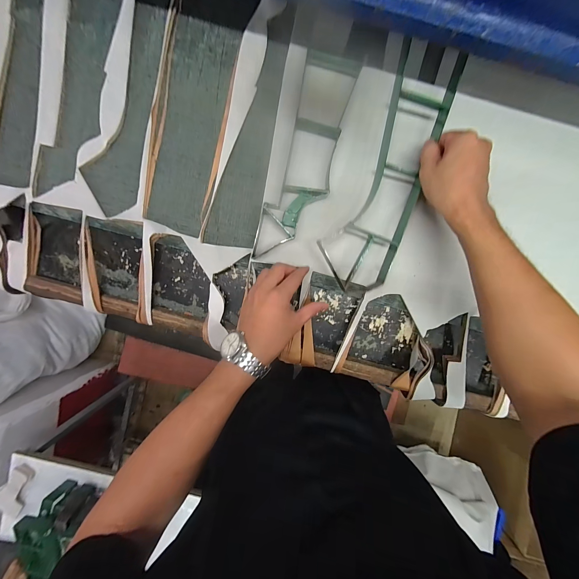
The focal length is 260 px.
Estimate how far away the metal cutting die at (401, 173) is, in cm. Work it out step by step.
Opposite edges: (459, 52), (359, 294)
Real size ≈ 39.7 cm
Apparent size = sqrt((459 - 359)^2 + (294 - 52)^2) = 262 px
Depth = focal length * real size / apparent size = 260 * 39.7 / 262 = 39.4 cm
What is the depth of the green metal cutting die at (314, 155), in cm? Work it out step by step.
Opposite edges: (321, 52), (260, 258)
Real size ≈ 33.2 cm
Apparent size = sqrt((321 - 260)^2 + (258 - 52)^2) = 215 px
Depth = focal length * real size / apparent size = 260 * 33.2 / 215 = 40.1 cm
